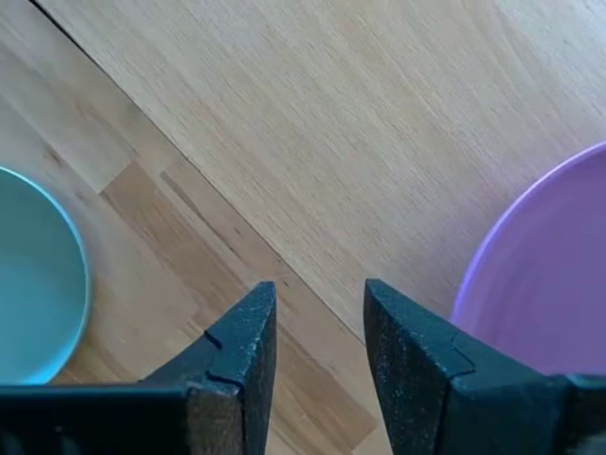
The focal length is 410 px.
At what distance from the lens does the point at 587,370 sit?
0.643ft

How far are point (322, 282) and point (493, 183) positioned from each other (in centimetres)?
8.9

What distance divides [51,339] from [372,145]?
0.28 meters

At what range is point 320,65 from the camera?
18.0cm

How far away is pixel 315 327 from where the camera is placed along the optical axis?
0.33 m

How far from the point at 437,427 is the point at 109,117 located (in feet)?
1.05

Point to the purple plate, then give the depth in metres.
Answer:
(581,264), 0.193 metres

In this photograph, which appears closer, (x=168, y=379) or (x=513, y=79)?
(x=168, y=379)

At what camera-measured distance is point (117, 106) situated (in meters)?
0.31

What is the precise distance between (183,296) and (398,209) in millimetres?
201

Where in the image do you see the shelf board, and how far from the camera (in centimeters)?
(379, 126), 18.3 centimeters

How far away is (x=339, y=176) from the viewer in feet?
0.59

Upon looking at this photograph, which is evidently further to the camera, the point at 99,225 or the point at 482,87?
the point at 99,225

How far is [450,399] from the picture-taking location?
6.2cm

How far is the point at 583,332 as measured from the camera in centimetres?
19.5

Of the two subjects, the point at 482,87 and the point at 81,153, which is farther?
the point at 81,153

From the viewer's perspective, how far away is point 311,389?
0.33 meters

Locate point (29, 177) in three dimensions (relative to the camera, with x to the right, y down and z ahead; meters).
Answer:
(-0.210, -0.038, 0.303)

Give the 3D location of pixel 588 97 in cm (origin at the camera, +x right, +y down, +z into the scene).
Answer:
(13.1, -6.0, 19.4)
